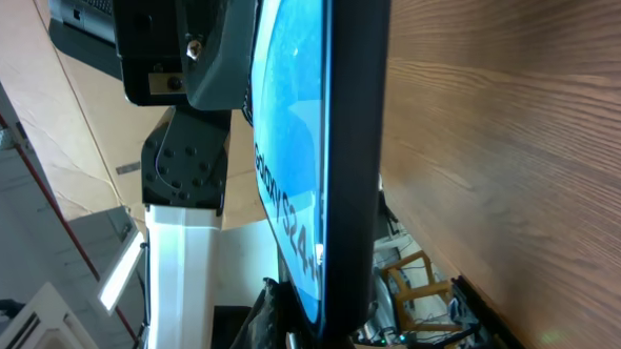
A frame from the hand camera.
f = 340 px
- Quick sanity check: the surface at [104, 290] more than 700 centimetres out from the camera?
- No
- How far is the surface at [548, 275] from me, looking through this camera? Answer in a sentence.
- Looking through the camera, the surface at [548, 275] is about 37 centimetres away.
- Depth of the surface at [20, 40] from the viewer? Answer in a sentence.
- By my estimate, the surface at [20, 40] is 78 centimetres from the camera.
- Estimate the depth separation of the surface at [121, 171] relative to the surface at [266, 135]. Answer in a sentence.
- The depth of the surface at [121, 171] minus the depth of the surface at [266, 135] comes out to 83 centimetres.
- The surface at [107, 319]: more than 700 centimetres from the lens or not?
- No
- Estimate depth: the surface at [366, 347]. Answer in a sentence.
- The range from the camera to the surface at [366, 347] is 44 centimetres.
- Report the point-to-point distance between the surface at [121, 171] and the surface at [20, 40]. Answer in a sentence.
- The surface at [20, 40] lies at a distance from the surface at [121, 171] of about 37 centimetres.
